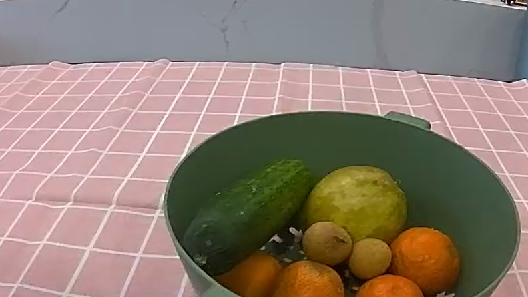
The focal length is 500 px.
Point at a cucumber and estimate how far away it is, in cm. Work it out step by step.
Position in the image: (250, 213)
Opposite edges: (230, 183), (269, 239)
Size in the image = √((269 − 230)² + (239 − 183)²) = 68 px
True size ≈ 3.5 cm
Depth = focal length × true size ÷ size in the image = 500 × 3.5 ÷ 68 = 25.7 cm
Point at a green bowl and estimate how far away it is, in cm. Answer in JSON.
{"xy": [490, 209], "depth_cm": 27.3}
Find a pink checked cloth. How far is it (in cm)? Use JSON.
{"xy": [70, 169], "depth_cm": 43.8}
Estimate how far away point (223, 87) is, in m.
0.590
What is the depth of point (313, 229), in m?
0.284
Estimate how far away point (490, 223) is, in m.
0.270
